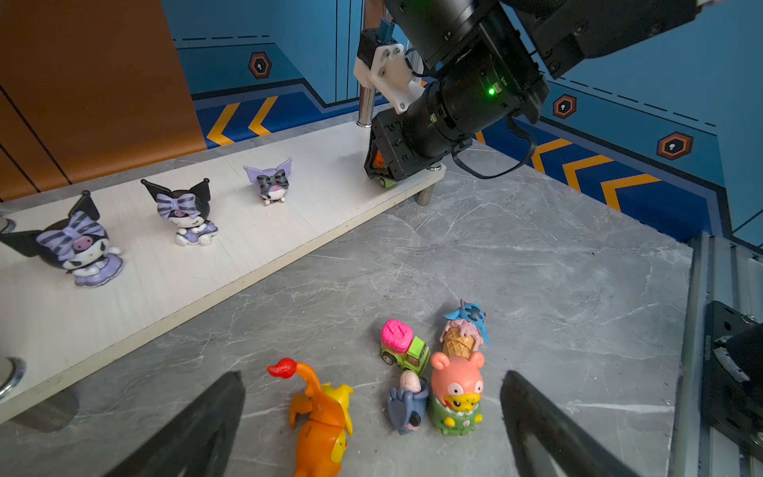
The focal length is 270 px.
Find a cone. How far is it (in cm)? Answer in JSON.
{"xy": [457, 345], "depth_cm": 26.2}
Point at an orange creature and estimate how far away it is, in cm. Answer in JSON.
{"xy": [322, 443], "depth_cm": 19.1}
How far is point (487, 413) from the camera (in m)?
0.249
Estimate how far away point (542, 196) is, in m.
0.521
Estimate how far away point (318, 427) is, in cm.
19.7
